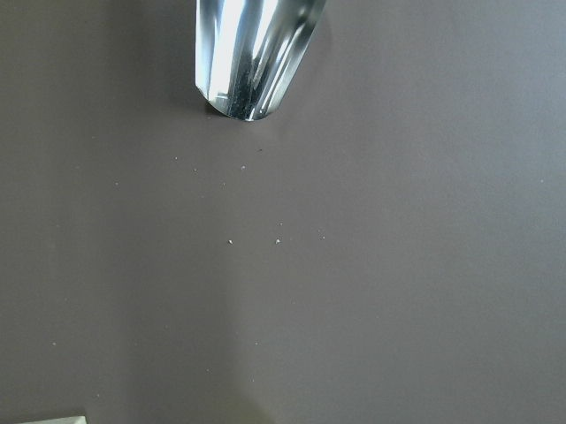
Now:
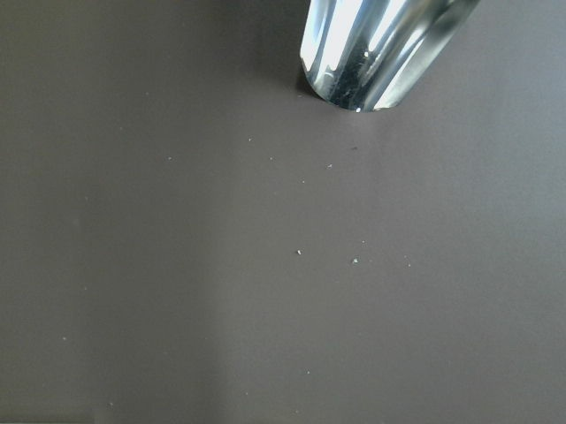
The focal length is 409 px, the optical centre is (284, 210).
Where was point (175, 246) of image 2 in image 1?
[131, 253]
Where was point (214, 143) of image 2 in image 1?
[149, 165]
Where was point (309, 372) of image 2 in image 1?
[257, 343]
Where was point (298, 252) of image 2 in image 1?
[230, 241]
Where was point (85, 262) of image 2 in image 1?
[63, 277]
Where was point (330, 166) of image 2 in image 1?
[243, 167]
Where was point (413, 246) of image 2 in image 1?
[324, 221]
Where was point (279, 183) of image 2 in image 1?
[204, 188]
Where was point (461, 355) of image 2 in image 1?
[386, 309]
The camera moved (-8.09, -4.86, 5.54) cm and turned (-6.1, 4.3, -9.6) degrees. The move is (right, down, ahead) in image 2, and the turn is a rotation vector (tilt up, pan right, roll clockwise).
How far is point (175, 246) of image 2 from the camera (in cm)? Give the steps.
Same point in image 1: (131, 253)
Lens distortion: small
Without the rotation = (131, 253) rotated by (6.1, -4.3, 9.6) degrees = (94, 181)
Shift in x = 94 - 175 = -81 px
Pixels from centre = 94 - 284 = -190 px
Depth = (focal length · move right - pixels from centre · move ahead) / shift = (409 · (-8.09) - (-190) · 5.54) / (-81) = (-3308.81 - (-1052.6)) / (-81) = -2256.21 / (-81) = 27.9 cm
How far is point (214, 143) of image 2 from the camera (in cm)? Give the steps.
Same point in image 1: (149, 165)
Lens distortion: small
Without the rotation = (149, 165) rotated by (6.1, -4.3, 9.6) degrees = (125, 93)
Shift in x = 125 - 214 = -89 px
Pixels from centre = 125 - 284 = -159 px
Depth = (focal length · move right - pixels from centre · move ahead) / shift = (409 · (-8.09) - (-159) · 5.54) / (-89) = (-3308.81 - (-880.86)) / (-89) = -2427.95 / (-89) = 27.3 cm
